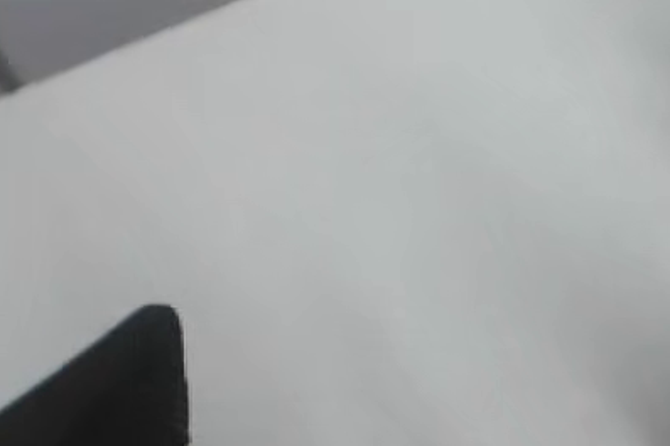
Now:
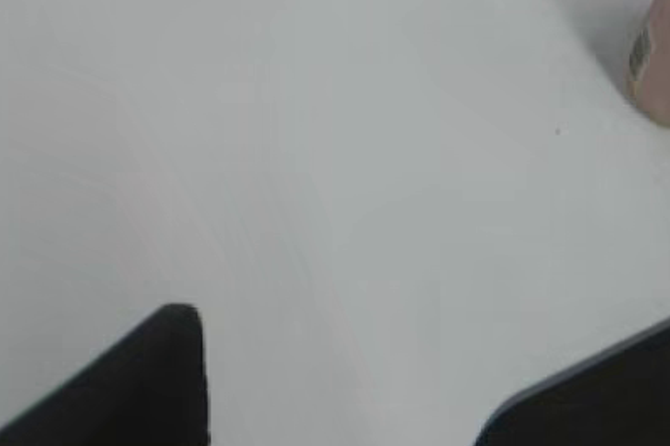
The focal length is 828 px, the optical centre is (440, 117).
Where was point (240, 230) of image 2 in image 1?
out of view
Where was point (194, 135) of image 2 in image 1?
out of view
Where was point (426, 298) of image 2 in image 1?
out of view
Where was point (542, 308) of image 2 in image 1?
out of view
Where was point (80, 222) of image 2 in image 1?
out of view
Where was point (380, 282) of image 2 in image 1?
out of view
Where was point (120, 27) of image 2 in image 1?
out of view
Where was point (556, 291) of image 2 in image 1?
out of view
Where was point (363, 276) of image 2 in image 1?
out of view
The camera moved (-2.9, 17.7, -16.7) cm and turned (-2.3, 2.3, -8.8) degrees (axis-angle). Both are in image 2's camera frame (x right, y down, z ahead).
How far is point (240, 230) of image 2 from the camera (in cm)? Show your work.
Match in image 1: out of view, so can't triangulate
Estimated depth ≈ 36.0 cm
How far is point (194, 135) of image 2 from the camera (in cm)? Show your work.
Match in image 1: out of view, so can't triangulate
Estimated depth ≈ 38.8 cm
